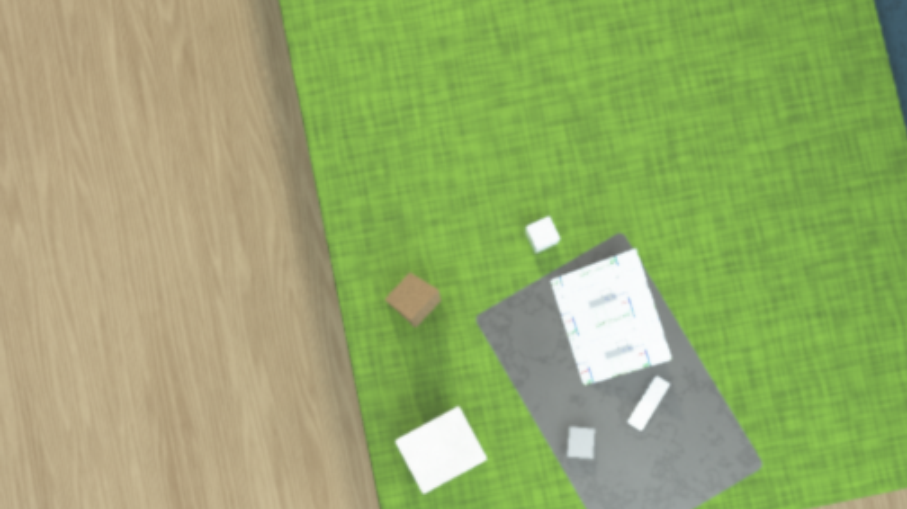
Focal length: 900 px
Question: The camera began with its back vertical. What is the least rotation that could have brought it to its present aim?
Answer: 80°

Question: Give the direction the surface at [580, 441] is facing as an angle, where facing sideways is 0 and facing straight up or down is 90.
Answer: 90°

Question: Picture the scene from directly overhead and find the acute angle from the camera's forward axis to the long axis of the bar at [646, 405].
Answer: 36°

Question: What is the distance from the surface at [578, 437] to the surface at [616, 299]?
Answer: 162 mm

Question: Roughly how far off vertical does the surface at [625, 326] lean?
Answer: 59°

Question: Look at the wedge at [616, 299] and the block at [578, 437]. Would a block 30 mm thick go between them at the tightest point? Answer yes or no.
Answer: yes

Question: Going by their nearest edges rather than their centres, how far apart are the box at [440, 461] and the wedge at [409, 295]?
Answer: 104 mm

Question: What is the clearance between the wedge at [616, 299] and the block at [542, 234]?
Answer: 37 mm

